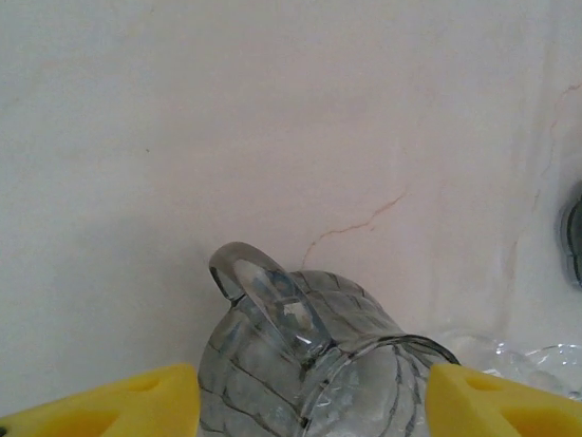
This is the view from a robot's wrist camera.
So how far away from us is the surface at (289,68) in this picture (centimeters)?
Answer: 23.1 centimeters
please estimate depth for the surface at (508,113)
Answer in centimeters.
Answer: 29.3 centimeters
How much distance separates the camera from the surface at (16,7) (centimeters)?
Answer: 18.5 centimeters
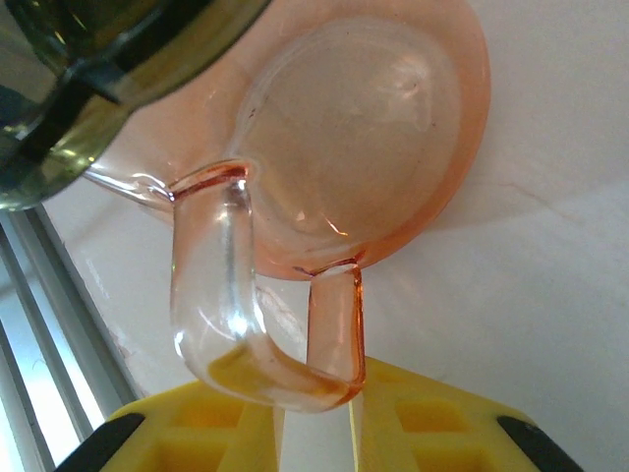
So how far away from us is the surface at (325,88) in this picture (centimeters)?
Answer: 12.6 centimeters
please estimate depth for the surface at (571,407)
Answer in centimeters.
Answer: 8.9 centimeters
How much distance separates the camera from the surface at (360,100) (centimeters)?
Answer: 12.2 centimeters
